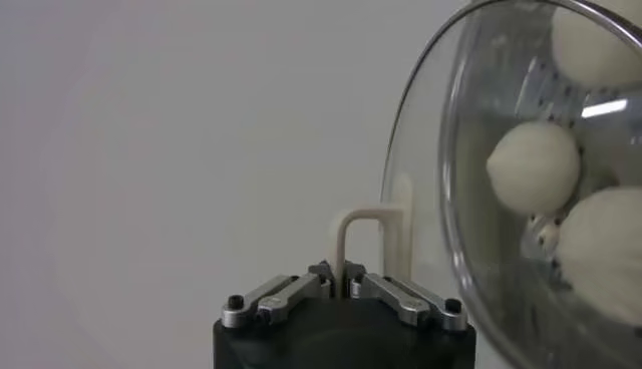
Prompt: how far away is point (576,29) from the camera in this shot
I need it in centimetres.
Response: Around 20.5cm.

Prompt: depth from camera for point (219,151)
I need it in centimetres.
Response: I'd say 51.2cm.

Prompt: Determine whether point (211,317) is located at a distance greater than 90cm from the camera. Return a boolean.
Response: False

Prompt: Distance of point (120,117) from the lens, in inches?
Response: 20.0in, roughly.

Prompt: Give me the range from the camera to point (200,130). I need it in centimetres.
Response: Around 51.0cm.

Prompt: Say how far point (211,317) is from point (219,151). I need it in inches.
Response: It comes to 10.2in.

